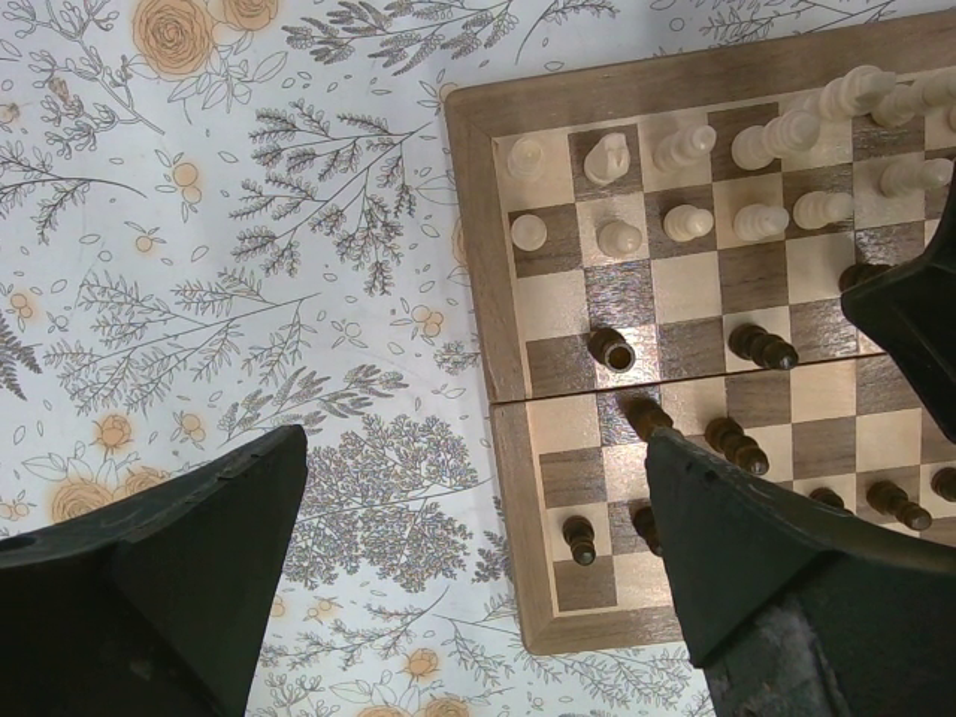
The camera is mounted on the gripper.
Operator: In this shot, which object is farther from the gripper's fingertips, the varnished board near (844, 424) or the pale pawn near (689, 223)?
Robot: The varnished board
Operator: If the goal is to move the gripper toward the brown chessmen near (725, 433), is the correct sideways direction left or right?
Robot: Right
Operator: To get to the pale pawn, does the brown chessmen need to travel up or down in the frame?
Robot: Up
